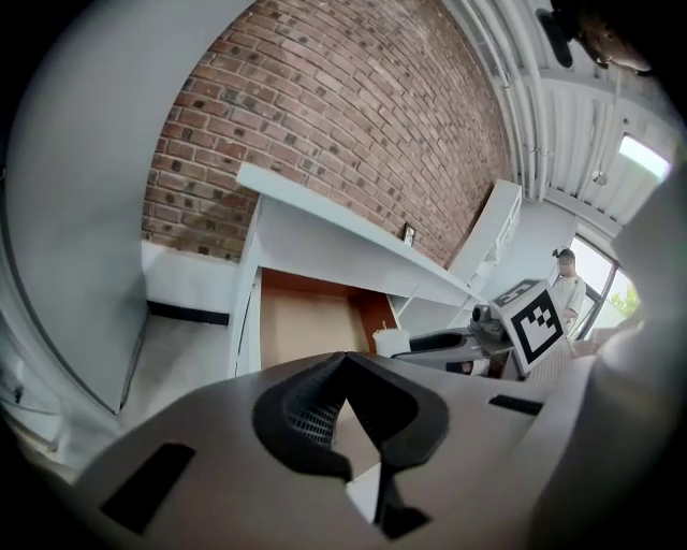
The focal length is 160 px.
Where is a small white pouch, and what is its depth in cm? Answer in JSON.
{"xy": [390, 342], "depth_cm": 17.7}
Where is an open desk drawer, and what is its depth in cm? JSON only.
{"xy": [306, 328], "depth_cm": 31.4}
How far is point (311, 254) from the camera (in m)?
0.183
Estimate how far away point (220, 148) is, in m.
0.394
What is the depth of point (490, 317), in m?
0.149
